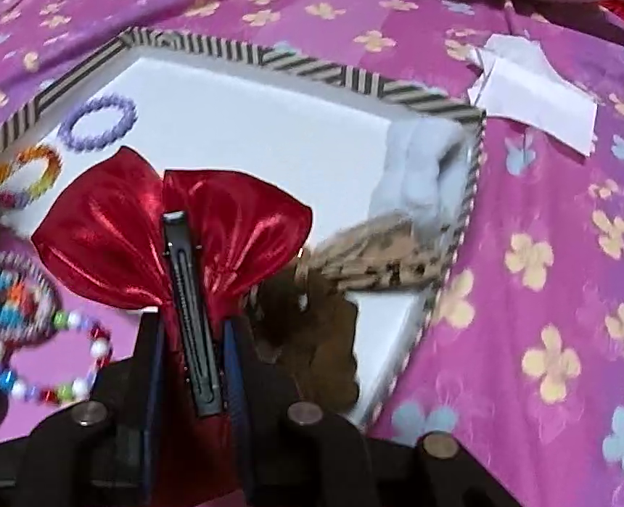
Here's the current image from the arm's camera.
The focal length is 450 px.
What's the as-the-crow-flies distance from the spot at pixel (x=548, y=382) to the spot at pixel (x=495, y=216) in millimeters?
111 millimeters
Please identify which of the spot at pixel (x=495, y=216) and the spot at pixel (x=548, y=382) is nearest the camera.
the spot at pixel (x=548, y=382)
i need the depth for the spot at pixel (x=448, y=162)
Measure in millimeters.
247 millimeters
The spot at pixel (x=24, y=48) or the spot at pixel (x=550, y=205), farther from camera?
the spot at pixel (x=24, y=48)
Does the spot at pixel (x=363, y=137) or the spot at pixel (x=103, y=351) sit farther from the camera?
the spot at pixel (x=363, y=137)
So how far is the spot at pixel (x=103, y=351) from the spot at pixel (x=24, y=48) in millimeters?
464 millimeters
